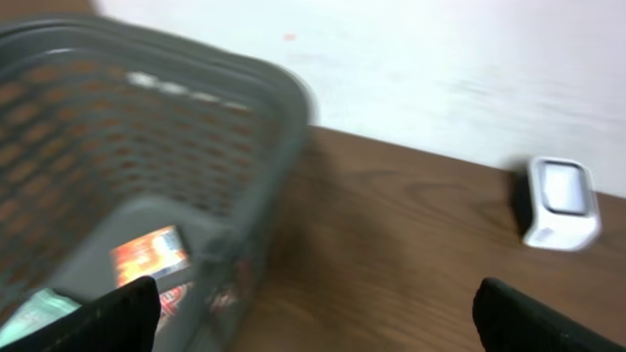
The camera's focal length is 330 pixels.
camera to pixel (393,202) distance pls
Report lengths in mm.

About 534mm.

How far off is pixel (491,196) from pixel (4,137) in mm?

About 644mm.

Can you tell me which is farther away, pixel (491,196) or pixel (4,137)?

Pixel (491,196).

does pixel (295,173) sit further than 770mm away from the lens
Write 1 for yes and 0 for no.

0

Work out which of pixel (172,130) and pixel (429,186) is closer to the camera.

Pixel (172,130).

